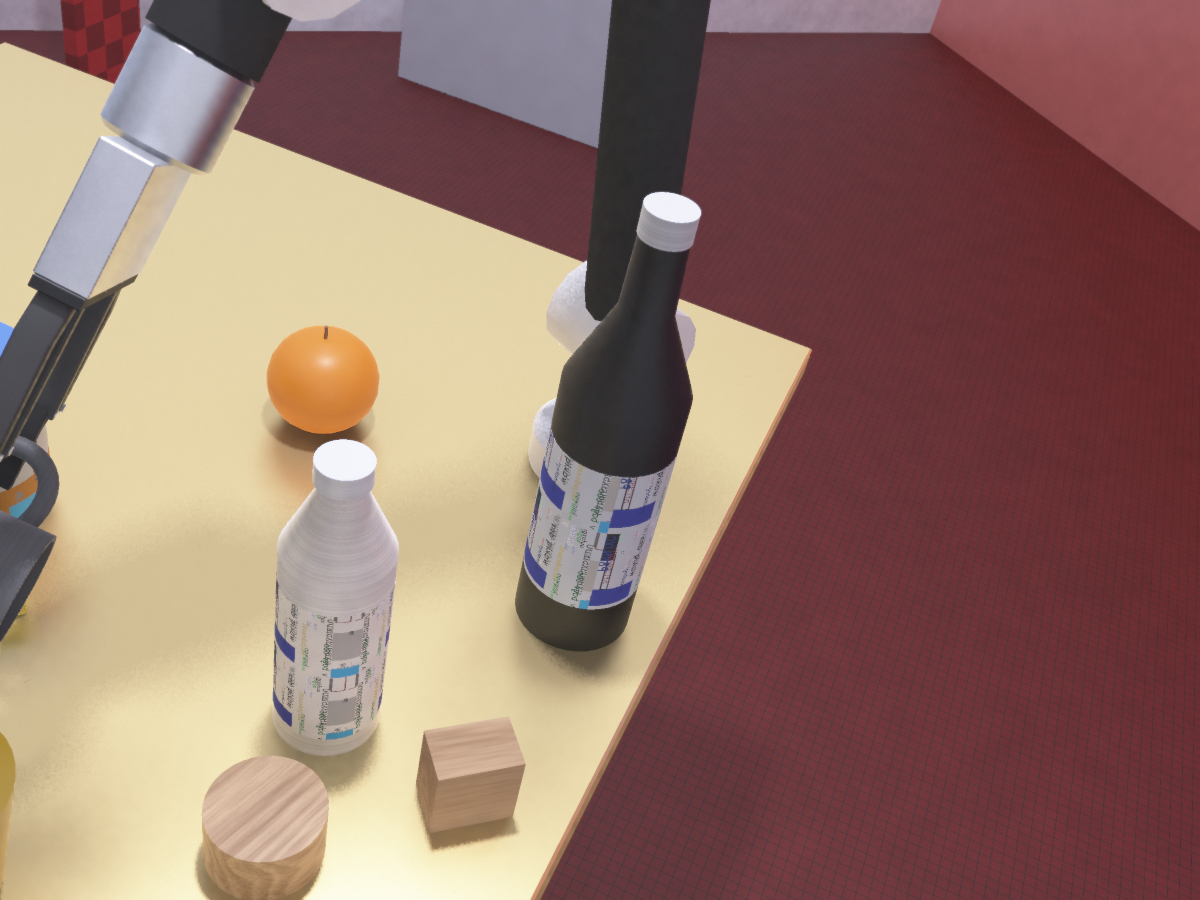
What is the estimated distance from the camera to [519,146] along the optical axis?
3053 millimetres

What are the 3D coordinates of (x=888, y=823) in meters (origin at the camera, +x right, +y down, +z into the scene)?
(0.398, 0.515, 1.726)

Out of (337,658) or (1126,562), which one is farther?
(1126,562)

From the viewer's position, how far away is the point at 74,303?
525mm

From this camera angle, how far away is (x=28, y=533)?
596 mm

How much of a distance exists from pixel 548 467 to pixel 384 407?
0.256m

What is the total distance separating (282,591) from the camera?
63.6 centimetres

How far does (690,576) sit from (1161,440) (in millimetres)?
2042

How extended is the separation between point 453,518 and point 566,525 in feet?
0.516

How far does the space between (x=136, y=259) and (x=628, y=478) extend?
28.1cm

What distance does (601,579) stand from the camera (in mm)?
756

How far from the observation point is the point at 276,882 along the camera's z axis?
62.4cm

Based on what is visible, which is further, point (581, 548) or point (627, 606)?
point (627, 606)

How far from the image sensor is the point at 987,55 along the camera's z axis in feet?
13.181

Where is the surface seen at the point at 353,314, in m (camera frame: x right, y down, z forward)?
(-0.203, -0.111, 1.029)

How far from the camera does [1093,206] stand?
3409 millimetres

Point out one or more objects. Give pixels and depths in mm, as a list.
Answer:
- bottle (612, 447): 689 mm
- block (469, 773): 655 mm

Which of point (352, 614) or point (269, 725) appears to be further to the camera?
point (269, 725)
